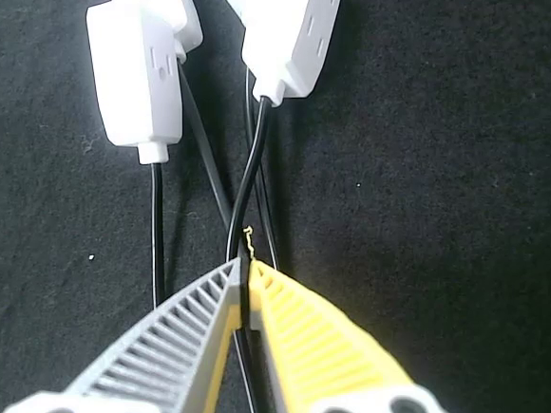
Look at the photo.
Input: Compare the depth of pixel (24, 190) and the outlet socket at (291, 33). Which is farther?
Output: Pixel (24, 190).
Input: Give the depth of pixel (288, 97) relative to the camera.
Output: Approx. 15.4 centimetres.
